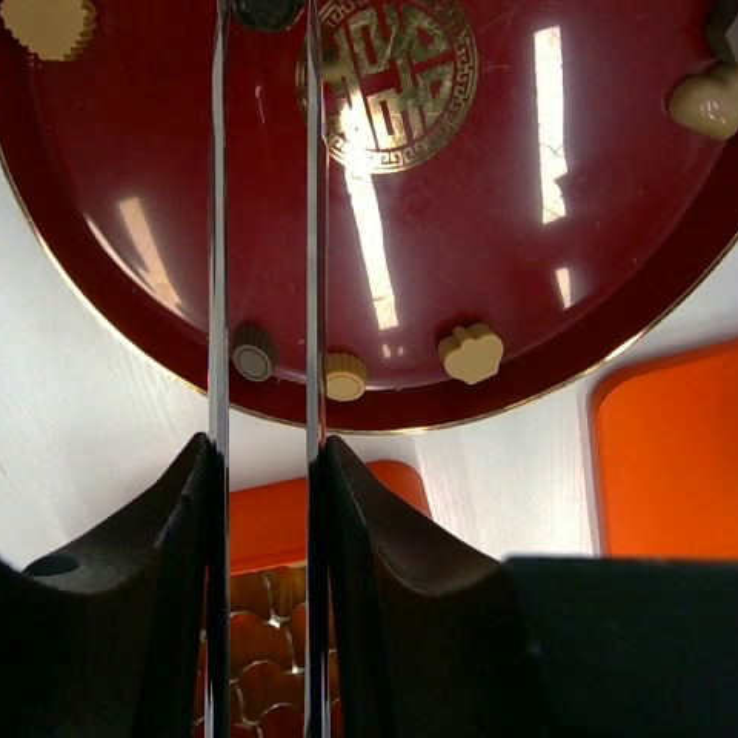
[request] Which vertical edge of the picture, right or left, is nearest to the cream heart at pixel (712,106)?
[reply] right
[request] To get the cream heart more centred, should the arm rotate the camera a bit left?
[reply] no
